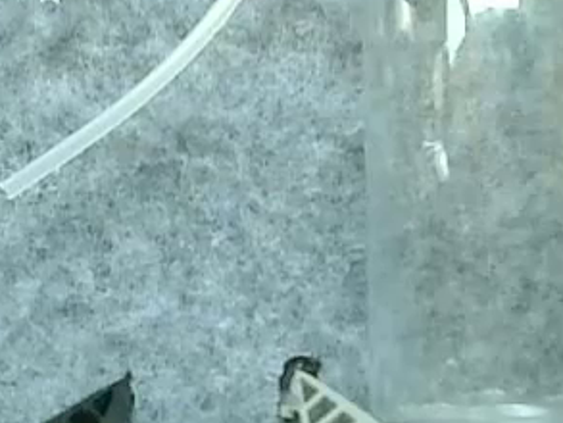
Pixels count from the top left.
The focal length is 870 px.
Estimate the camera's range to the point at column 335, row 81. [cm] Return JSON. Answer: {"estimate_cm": 14.3}
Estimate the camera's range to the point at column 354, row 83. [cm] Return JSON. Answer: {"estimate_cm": 14.3}
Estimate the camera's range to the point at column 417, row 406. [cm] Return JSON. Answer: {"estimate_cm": 13.4}
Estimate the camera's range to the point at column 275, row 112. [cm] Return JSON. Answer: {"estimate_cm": 14.1}
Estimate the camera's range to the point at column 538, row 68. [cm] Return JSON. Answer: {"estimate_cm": 14.5}
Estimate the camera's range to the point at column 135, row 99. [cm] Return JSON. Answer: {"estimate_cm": 14.1}
